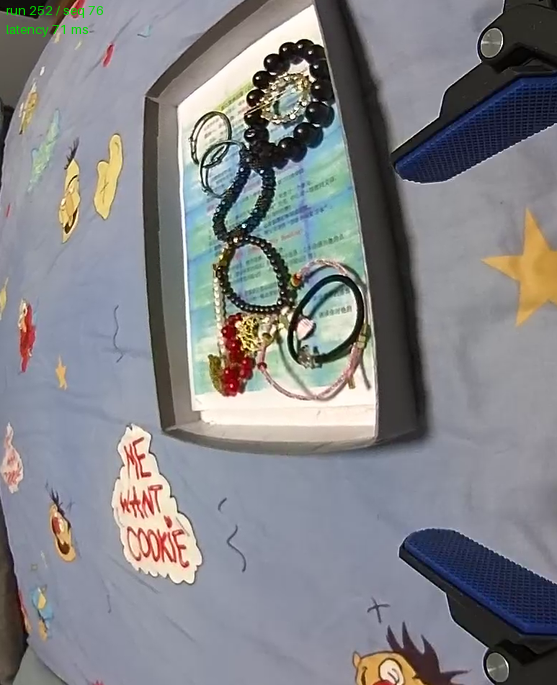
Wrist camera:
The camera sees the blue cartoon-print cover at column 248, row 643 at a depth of 28.9 centimeters.
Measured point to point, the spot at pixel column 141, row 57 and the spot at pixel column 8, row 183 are 68.6 centimeters apart.
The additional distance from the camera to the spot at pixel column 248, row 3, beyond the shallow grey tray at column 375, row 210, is 4.4 centimeters.
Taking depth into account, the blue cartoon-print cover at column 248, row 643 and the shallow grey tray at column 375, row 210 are 31.8 centimeters apart.
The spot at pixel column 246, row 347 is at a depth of 28.9 centimeters.
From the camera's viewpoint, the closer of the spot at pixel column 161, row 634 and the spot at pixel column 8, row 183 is the spot at pixel column 161, row 634.
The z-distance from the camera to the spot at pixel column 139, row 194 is 40.3 centimeters.
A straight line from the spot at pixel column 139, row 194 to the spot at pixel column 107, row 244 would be 8.1 centimeters long.
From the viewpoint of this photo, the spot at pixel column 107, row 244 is 45.3 centimeters away.
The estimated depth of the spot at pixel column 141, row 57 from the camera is 42.2 centimeters.
